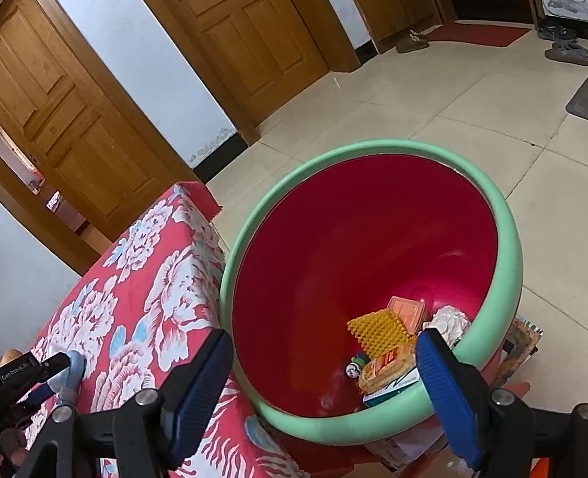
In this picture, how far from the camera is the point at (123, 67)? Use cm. Roughly 135.4 centimetres
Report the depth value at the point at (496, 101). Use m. Roughly 1.049 metres
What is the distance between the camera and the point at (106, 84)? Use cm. Roughly 136.5 centimetres
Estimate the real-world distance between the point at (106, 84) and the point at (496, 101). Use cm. Roughly 188.9 centimetres
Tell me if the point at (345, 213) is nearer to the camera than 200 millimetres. No
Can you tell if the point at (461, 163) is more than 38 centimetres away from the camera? No
